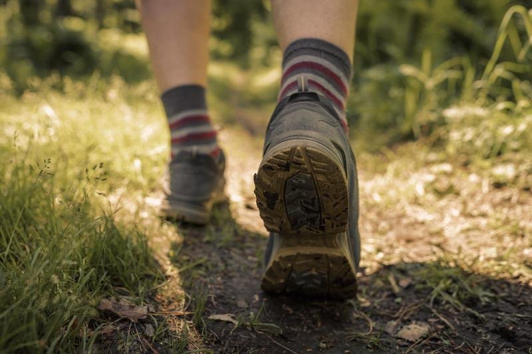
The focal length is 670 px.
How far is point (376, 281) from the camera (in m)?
0.764
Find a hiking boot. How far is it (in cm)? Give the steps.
Position in the image: (308, 199)
Endpoints: (302, 80), (314, 295)
Span in pixels = √((314 - 302)² + (295 - 80)²) = 215 px
Real span ≈ 19.6 cm
Distance from the camera = focal length × real span / span in pixels = 670 × 19.6 / 215 = 61.1 cm
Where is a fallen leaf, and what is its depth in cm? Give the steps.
Position in the image: (124, 309)
Endpoints: (100, 303), (145, 314)
Span in pixels = √((145 - 100)² + (314 - 303)²) = 46 px
Real span ≈ 4.3 cm
Distance from the camera = focal length × real span / span in pixels = 670 × 4.3 / 46 = 62.6 cm
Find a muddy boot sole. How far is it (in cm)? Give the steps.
Position in the image: (302, 189)
Endpoints: (272, 147), (332, 233)
Span in pixels = √((332 - 272)² + (233 - 147)²) = 105 px
Real span ≈ 9.1 cm
Distance from the camera = focal length × real span / span in pixels = 670 × 9.1 / 105 = 58.1 cm
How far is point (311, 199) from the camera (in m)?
0.589
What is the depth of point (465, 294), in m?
0.714
